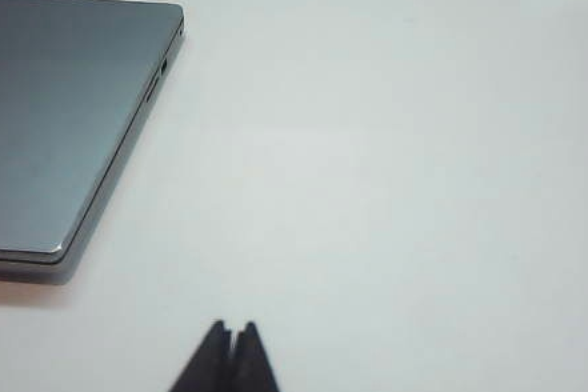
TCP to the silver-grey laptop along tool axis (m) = 0.215
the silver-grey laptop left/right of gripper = left
